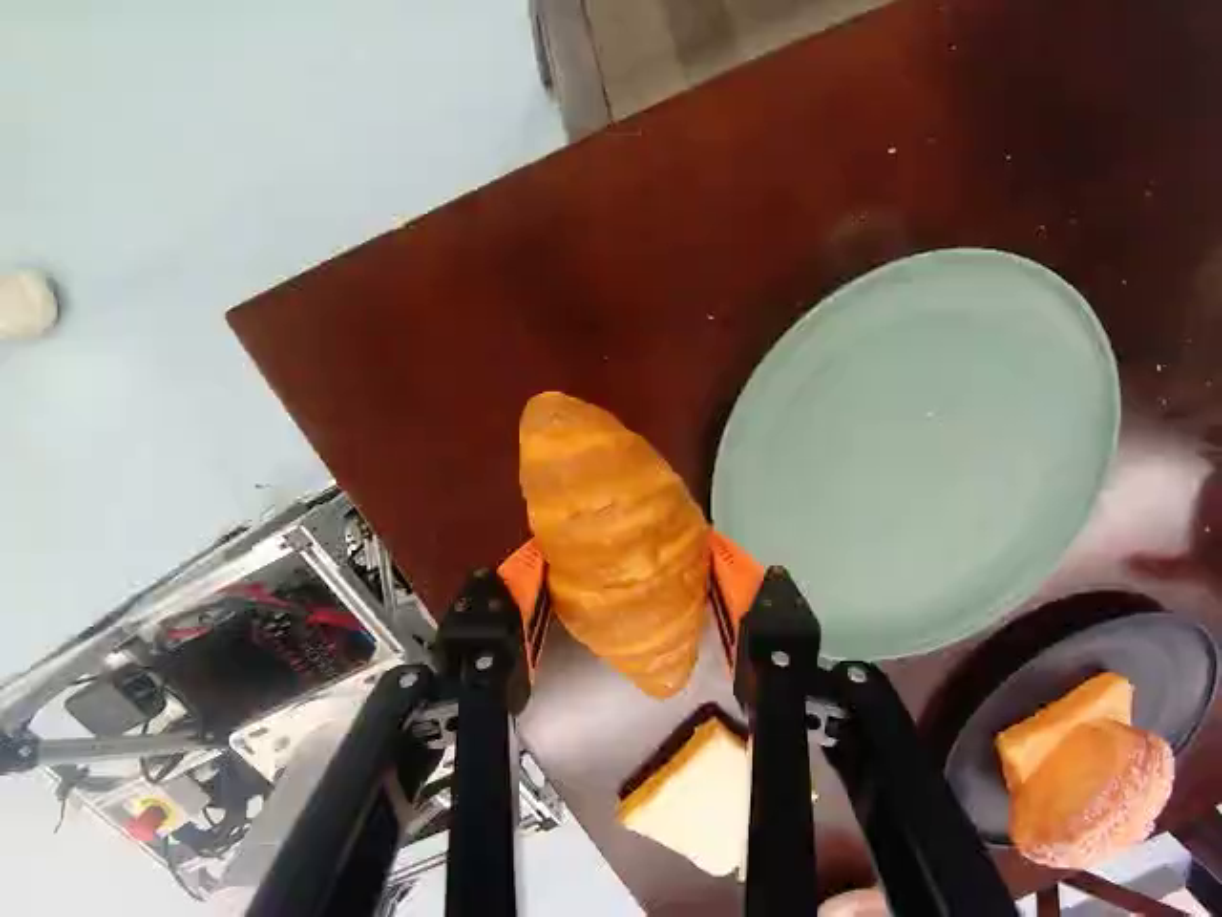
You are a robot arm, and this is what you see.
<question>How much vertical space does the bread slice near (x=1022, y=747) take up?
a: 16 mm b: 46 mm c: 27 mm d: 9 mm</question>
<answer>c</answer>
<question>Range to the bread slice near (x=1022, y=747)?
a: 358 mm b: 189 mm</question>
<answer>a</answer>
